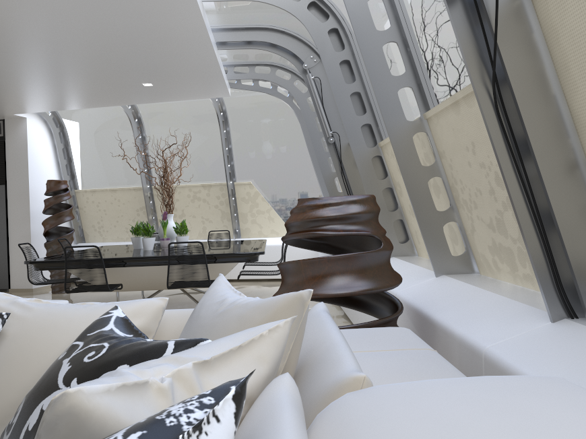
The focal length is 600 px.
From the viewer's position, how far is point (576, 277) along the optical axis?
2107 mm

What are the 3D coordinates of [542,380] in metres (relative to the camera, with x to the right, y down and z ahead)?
(0.44, 0.28, 1.05)

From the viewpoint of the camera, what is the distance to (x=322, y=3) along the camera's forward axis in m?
5.22

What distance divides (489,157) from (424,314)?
2.78 ft

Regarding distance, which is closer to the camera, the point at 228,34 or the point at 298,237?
the point at 298,237

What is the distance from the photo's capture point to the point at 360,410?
973mm

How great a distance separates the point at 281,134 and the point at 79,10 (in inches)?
211

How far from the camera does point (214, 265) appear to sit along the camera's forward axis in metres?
6.55

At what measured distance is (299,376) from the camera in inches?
56.8

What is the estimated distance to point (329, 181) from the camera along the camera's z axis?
8.32 meters

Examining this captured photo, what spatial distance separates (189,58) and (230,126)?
3.60 metres

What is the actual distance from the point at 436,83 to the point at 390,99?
33cm

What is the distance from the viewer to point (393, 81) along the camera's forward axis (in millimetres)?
3705

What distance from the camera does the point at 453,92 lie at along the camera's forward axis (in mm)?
3262

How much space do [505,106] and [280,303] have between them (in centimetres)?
126

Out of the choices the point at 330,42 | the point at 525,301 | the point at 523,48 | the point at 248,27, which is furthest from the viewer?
the point at 248,27

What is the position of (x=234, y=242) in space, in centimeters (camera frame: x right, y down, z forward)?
(-82, 33, 845)

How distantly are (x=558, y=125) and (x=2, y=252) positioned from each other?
9.86 meters

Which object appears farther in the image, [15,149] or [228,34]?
[15,149]

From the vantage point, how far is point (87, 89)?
7.95 metres

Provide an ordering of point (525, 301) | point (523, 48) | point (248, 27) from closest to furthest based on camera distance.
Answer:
1. point (523, 48)
2. point (525, 301)
3. point (248, 27)

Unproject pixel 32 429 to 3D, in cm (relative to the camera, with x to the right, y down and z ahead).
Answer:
(-55, 44, 127)

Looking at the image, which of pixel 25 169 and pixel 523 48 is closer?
pixel 523 48
